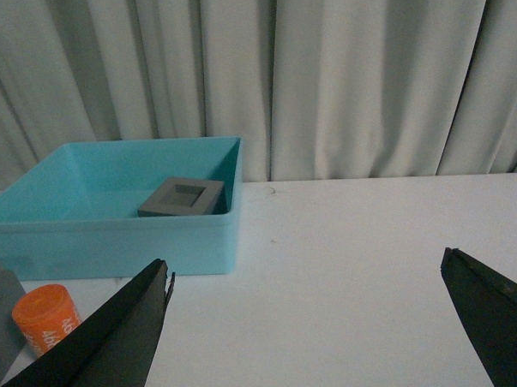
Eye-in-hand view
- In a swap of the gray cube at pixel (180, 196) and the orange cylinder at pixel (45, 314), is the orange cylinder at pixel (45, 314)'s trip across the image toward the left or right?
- Right
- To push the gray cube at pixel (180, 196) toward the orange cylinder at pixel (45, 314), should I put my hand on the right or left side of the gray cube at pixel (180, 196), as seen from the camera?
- Right
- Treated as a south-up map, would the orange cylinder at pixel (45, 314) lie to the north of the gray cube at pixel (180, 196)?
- Yes
